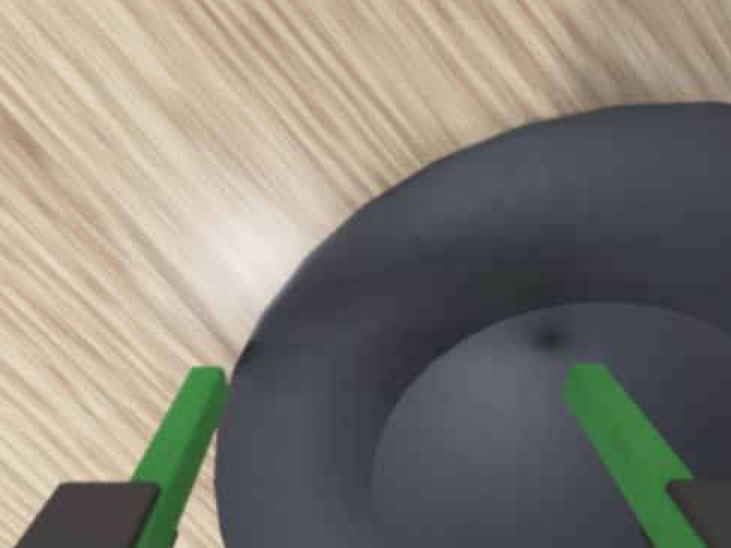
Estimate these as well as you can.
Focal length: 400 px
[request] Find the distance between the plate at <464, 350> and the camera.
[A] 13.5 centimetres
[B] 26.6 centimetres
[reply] A
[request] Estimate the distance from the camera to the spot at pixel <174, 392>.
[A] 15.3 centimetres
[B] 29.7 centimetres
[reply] A
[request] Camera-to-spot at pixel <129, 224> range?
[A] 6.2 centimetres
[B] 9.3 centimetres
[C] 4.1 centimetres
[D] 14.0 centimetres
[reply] D
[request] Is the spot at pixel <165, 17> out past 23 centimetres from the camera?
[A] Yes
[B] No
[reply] B
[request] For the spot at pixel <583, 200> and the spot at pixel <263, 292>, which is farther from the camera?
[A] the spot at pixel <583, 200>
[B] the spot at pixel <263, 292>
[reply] B
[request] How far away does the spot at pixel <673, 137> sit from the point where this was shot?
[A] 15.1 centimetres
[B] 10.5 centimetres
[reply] B
